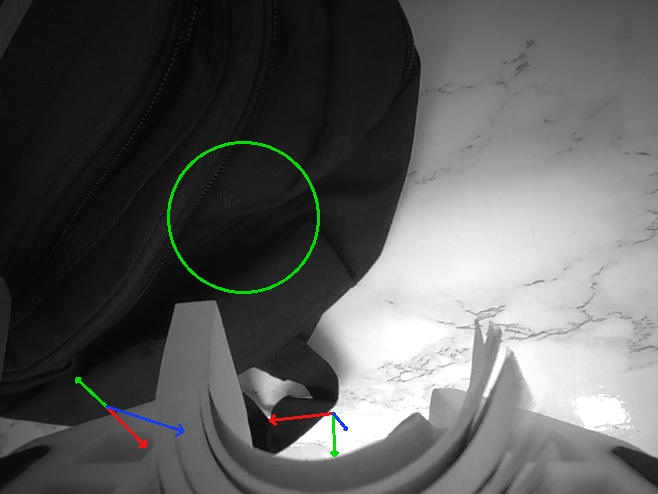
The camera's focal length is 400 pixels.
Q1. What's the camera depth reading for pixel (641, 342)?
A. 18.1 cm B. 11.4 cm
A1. A. 18.1 cm

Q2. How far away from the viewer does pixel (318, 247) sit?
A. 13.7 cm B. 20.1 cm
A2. B. 20.1 cm

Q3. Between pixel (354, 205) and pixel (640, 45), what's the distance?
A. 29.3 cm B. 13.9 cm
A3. B. 13.9 cm

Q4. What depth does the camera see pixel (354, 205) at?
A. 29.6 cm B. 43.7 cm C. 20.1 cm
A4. C. 20.1 cm

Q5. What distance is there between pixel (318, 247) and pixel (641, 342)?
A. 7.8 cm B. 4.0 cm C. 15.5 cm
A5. C. 15.5 cm

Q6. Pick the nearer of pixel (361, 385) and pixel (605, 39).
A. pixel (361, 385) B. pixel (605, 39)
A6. B. pixel (605, 39)

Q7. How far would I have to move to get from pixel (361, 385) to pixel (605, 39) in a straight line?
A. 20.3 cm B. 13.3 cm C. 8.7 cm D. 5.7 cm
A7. A. 20.3 cm

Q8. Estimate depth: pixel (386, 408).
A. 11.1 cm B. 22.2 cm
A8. B. 22.2 cm

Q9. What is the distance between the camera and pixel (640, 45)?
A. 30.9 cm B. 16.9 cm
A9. B. 16.9 cm

